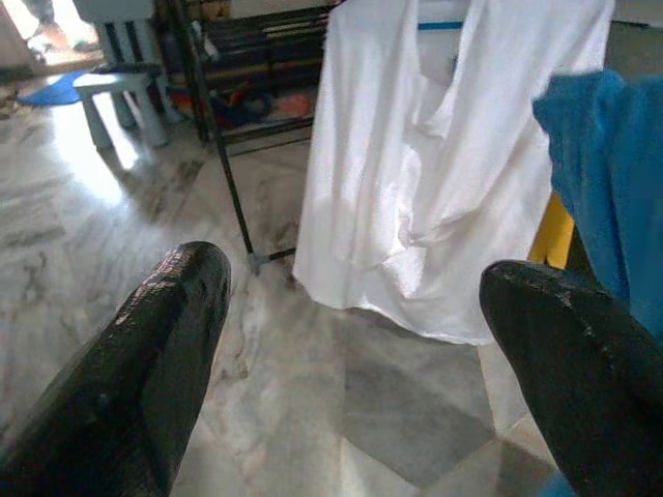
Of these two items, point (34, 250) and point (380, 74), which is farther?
point (34, 250)

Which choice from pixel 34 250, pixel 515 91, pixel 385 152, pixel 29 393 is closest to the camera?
pixel 515 91

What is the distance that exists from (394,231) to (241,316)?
1.613 feet

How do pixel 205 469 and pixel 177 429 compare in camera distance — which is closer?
pixel 177 429

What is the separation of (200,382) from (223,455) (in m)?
0.824

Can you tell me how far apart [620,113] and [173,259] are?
0.902 feet

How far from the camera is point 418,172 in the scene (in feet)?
2.264

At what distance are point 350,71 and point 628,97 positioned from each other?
47.6 cm

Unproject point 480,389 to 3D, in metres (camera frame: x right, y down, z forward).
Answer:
(0.303, 0.295, 0.874)

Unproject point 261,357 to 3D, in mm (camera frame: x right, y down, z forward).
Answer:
(-164, 247, 947)

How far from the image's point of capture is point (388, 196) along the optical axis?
718 millimetres

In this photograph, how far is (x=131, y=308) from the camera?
0.070 m

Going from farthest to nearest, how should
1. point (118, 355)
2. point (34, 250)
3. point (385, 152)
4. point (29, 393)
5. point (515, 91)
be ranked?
1. point (34, 250)
2. point (29, 393)
3. point (385, 152)
4. point (515, 91)
5. point (118, 355)

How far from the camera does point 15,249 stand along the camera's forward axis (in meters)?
1.296

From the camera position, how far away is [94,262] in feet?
4.022

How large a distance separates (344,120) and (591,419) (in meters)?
0.688

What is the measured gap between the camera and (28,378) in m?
0.928

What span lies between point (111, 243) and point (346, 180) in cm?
89.4

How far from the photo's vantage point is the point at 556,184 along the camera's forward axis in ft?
1.179

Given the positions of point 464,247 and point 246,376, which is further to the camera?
point 246,376

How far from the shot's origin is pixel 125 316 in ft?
0.224

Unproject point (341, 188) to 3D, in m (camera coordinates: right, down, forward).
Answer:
(0.012, -0.106, 0.757)

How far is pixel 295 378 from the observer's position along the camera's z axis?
0.905 meters
